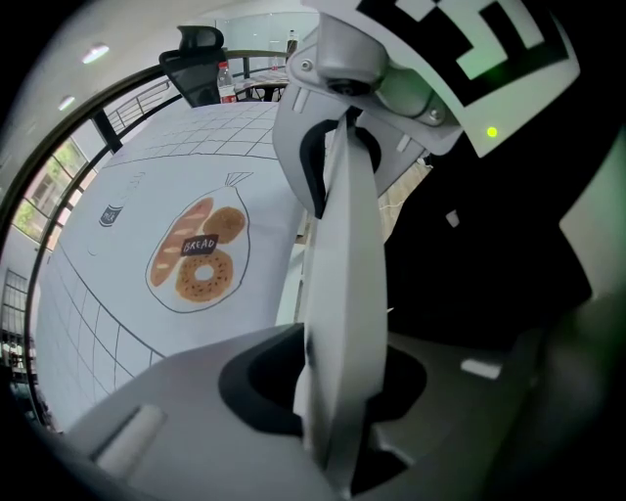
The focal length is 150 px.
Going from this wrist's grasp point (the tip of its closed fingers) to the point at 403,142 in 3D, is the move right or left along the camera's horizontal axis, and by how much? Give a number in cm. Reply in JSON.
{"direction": "right", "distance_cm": 4.5}

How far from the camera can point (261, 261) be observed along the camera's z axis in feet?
0.470

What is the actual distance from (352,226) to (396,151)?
59 millimetres

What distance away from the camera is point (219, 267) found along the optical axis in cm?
13.4

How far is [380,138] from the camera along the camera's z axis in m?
0.074

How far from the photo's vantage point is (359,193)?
0.090 meters

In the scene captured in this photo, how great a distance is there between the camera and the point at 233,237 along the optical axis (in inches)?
5.90

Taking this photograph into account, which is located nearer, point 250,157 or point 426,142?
point 426,142

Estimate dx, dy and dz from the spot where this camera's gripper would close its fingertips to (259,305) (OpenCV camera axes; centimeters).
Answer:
(-6.0, -0.2, 1.6)

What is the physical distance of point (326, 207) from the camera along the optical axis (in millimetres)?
126

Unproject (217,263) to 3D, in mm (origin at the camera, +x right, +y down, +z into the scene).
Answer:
(-102, 15, 135)

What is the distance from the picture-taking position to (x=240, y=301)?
124 mm

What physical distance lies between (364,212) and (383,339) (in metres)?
0.069

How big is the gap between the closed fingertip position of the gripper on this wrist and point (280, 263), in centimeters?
6.9

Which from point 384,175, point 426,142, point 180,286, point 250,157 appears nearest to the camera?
point 426,142

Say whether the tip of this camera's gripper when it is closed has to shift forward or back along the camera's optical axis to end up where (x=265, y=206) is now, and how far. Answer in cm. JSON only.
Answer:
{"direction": "forward", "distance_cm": 6.2}

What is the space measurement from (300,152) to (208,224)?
0.138 meters

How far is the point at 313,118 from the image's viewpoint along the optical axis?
0.227 feet

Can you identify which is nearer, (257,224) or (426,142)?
(426,142)

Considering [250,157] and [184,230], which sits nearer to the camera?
[184,230]

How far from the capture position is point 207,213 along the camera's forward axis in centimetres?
15.7

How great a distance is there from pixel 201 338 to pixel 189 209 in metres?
0.157

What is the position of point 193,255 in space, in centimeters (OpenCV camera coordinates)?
(-13.5, 0.7, 13.4)

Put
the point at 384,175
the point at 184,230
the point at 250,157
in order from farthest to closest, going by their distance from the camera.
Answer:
the point at 250,157 → the point at 184,230 → the point at 384,175

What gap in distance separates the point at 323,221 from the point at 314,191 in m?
0.028

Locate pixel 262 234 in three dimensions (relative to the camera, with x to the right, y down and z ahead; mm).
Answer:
(-60, -17, 156)

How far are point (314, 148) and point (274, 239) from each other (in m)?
0.097
